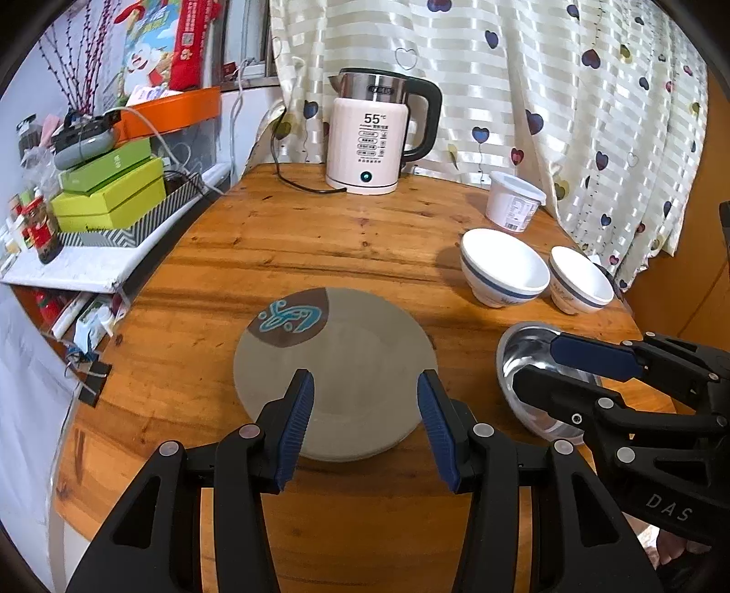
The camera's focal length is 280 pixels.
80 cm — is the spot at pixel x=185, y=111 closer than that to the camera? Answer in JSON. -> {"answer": true}
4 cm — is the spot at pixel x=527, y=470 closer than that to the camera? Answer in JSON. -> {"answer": false}
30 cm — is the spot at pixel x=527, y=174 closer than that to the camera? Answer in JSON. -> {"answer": false}
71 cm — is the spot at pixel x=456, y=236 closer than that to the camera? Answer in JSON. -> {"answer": true}
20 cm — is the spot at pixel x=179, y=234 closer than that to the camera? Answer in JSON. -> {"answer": false}
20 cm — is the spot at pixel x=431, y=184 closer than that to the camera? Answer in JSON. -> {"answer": false}
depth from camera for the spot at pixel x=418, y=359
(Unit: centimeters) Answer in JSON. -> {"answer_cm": 21.0}
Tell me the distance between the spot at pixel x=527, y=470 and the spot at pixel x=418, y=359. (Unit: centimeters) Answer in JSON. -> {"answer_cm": 14.9}
